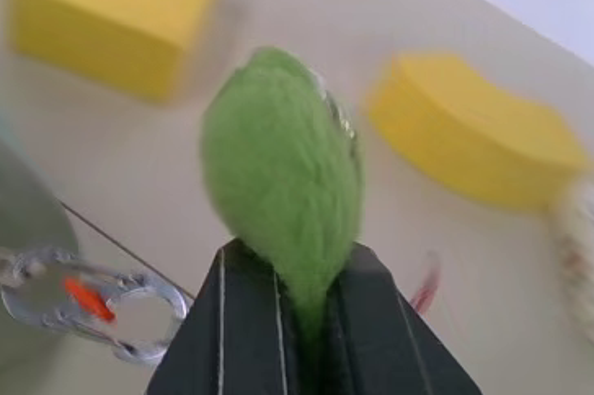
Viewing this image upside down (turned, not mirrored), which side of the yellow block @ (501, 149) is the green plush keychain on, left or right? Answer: right
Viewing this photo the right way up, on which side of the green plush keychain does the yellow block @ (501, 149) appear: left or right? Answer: right
